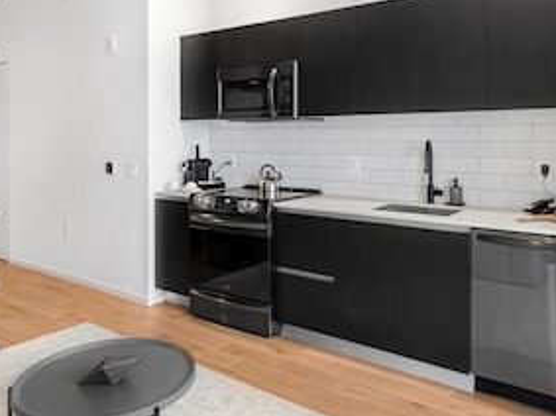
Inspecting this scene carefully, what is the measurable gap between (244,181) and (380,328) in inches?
72.3

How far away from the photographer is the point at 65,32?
4.69 metres

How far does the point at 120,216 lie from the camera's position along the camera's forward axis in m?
4.45

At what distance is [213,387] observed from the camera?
292 cm

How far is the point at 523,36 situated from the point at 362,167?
56.4 inches

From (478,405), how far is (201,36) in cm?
318

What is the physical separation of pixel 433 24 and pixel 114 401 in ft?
8.40

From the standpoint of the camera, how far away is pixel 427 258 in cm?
289

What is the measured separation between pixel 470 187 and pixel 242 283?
5.44ft

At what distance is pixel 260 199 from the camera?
139 inches

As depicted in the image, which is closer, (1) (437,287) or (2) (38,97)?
(1) (437,287)

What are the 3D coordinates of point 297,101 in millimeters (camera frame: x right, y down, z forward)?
(140, -775, 3601)

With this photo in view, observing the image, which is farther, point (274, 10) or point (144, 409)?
point (274, 10)

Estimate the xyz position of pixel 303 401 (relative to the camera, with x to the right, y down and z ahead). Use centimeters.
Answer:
(13, 97, 284)

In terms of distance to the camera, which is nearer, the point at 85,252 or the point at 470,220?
the point at 470,220

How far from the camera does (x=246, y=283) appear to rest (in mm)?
3687

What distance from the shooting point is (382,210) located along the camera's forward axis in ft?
10.5

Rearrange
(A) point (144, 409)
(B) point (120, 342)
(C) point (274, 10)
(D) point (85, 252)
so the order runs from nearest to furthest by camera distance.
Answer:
(A) point (144, 409) → (B) point (120, 342) → (C) point (274, 10) → (D) point (85, 252)

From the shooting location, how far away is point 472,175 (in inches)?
129

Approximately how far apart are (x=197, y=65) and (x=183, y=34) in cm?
40

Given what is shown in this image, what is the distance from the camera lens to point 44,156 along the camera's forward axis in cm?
510

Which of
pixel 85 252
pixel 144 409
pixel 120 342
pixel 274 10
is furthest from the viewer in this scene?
pixel 85 252

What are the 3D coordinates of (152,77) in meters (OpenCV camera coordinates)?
(-1.03, -1.08, 4.08)
